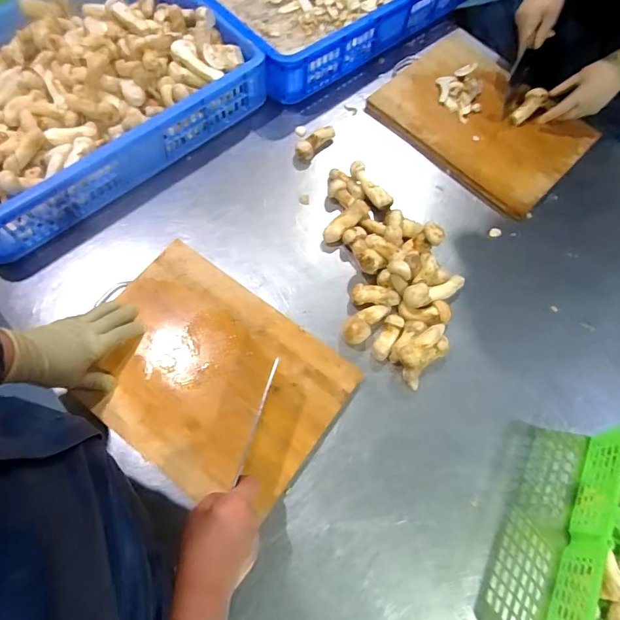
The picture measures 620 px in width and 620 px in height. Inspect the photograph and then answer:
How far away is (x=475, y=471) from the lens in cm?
60.5

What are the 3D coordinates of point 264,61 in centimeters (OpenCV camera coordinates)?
(-8.2, -44.8, 75.7)

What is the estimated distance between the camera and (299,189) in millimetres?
775

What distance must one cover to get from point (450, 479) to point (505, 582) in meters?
0.136

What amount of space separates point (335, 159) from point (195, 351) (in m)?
0.449

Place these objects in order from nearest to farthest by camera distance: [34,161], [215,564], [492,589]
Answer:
[215,564] < [492,589] < [34,161]

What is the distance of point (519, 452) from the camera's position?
615mm

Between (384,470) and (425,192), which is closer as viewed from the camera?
(384,470)

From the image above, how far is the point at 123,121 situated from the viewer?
697 millimetres

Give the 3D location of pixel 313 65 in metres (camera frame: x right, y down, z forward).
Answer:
(0.007, -0.474, 0.813)

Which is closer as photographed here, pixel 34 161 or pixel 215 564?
pixel 215 564

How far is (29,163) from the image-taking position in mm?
680

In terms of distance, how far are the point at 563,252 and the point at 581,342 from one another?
0.546ft

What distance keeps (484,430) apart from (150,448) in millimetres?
486

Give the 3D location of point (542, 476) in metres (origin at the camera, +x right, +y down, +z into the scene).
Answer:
(0.332, 0.237, 0.600)

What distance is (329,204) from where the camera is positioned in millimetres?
755

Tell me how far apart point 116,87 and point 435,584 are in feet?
3.023

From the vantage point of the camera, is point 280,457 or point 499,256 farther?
point 499,256

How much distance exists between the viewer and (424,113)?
82.5cm

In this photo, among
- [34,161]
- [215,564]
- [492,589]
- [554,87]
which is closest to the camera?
[215,564]

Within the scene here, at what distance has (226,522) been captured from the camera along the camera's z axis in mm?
440

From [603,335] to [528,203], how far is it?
0.865 feet

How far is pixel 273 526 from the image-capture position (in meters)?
0.562
